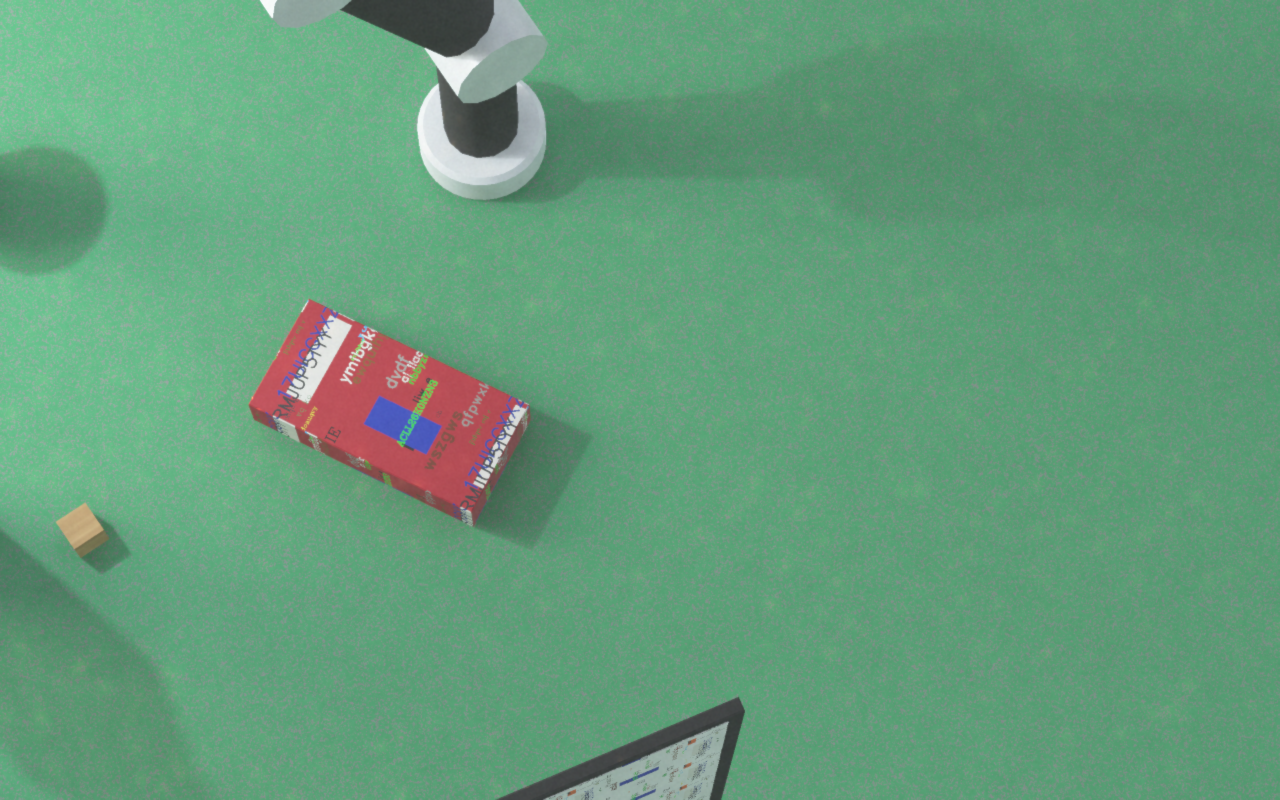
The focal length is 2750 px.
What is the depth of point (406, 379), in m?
1.864
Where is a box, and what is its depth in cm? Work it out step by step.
Location: (390, 412)
Edges: (276, 356), (504, 467)
Apparent size = sqrt((504 - 276)^2 + (467 - 356)^2) = 254 px
Physical size ≈ 17.4 cm
Distance from the camera = focal length * physical size / apparent size = 2750 * 17.4 / 254 = 188.4 cm
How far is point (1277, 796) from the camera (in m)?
1.823
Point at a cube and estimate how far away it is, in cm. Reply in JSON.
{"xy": [82, 530], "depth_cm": 184.0}
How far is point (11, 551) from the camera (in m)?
1.859
